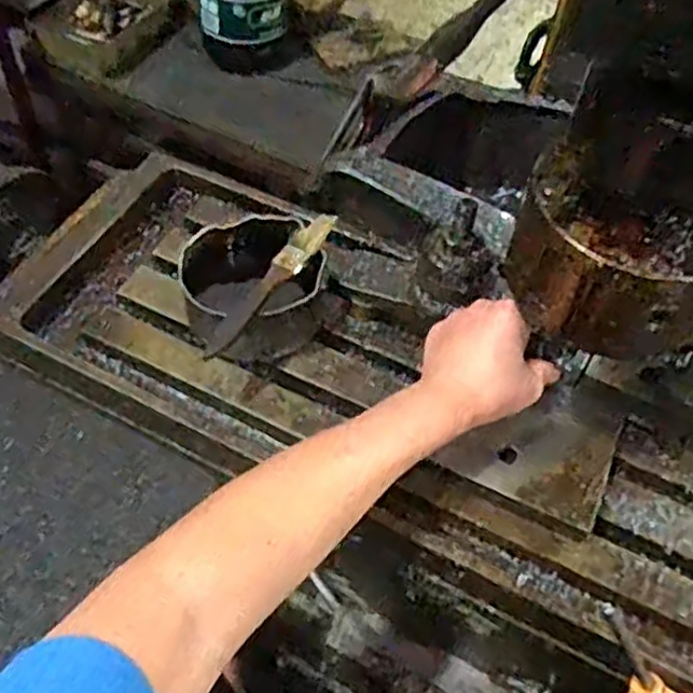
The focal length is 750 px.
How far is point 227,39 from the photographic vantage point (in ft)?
4.745

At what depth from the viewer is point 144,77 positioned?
1.533m

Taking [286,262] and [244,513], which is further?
[286,262]

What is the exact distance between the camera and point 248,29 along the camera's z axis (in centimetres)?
142.4

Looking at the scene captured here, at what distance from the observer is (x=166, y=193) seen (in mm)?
699

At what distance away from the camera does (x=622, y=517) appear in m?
0.515

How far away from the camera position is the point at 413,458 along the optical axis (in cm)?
43.7

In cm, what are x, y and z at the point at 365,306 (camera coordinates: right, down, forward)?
(1.5, -3.2, 60.2)

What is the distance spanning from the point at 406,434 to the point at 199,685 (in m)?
0.174

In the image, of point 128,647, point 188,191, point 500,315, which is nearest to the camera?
point 128,647

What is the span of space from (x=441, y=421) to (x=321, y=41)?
1329 millimetres

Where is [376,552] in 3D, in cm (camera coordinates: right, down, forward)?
(2.5, 17.6, 65.2)

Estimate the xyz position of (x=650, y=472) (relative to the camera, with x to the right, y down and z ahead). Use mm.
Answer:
(217, 90, 555)

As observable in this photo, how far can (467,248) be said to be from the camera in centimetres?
51.6

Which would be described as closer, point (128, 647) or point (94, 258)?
point (128, 647)

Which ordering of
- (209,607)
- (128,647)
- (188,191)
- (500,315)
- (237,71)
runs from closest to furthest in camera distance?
(128,647) → (209,607) → (500,315) → (188,191) → (237,71)

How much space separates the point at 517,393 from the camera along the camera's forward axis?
1.582ft

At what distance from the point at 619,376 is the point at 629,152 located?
0.664ft

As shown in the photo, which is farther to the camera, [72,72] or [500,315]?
[72,72]

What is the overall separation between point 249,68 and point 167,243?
966 millimetres

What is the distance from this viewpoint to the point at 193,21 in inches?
60.60

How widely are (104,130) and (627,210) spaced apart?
1.449 meters

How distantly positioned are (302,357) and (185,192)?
243 mm
